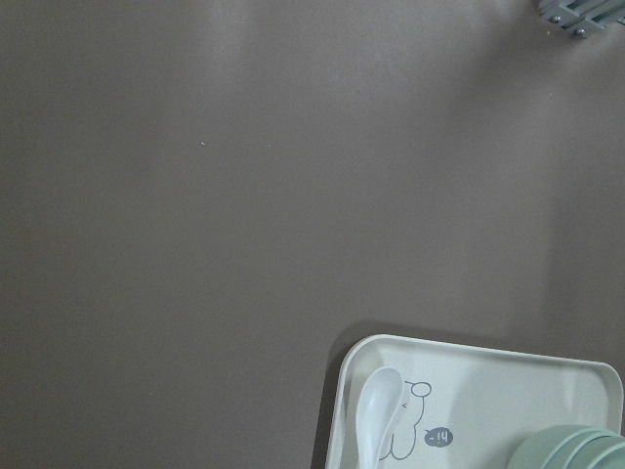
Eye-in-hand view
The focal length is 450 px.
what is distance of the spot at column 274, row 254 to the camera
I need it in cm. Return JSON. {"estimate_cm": 33.7}
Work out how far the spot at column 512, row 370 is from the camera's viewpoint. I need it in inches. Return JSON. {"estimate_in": 16.1}
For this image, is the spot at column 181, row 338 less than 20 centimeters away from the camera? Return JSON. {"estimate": false}
